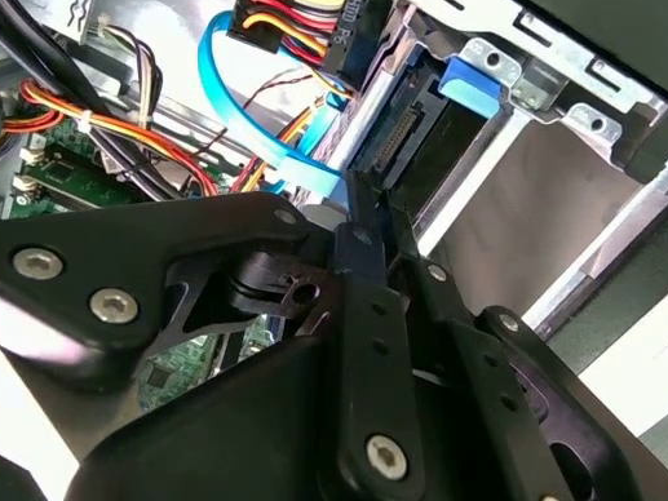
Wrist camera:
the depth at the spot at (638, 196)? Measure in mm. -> 144 mm
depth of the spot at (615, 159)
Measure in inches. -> 5.7 in
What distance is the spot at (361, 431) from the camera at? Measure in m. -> 0.066 m
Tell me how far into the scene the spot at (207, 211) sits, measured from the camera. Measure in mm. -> 102 mm
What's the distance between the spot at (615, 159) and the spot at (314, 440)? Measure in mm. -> 122 mm
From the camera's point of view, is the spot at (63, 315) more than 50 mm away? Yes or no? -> Yes
